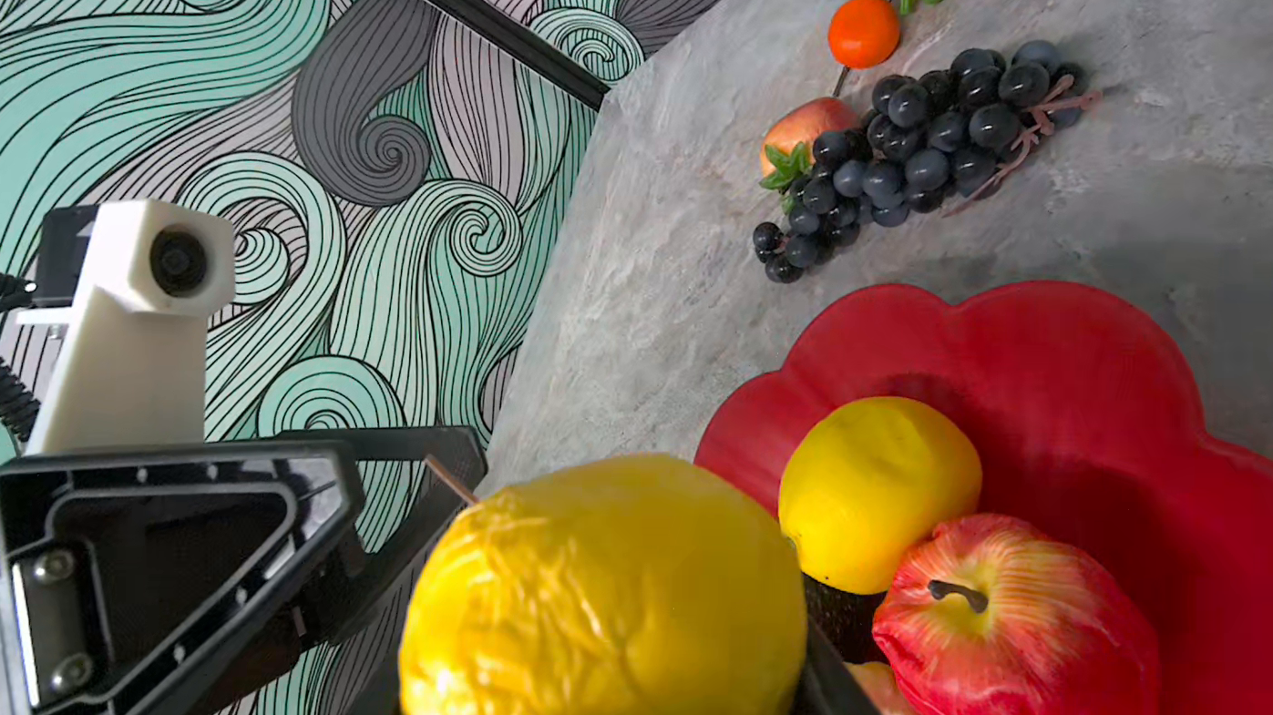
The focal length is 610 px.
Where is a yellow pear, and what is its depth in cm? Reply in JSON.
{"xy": [597, 611], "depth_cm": 6.7}
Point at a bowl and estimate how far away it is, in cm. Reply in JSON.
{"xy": [1268, 515], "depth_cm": 15.1}
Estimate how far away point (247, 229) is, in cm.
70.0
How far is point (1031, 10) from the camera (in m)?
0.324
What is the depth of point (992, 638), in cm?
17.0
